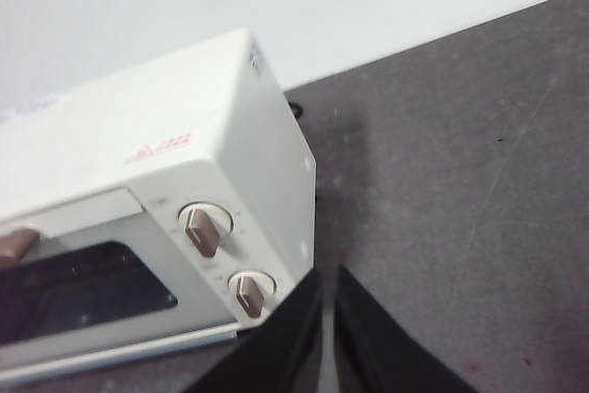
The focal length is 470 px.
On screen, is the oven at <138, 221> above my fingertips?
yes
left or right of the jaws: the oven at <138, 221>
left
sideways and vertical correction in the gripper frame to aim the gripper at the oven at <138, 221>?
left 0.127 m; down 0.079 m
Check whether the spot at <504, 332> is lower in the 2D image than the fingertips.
yes
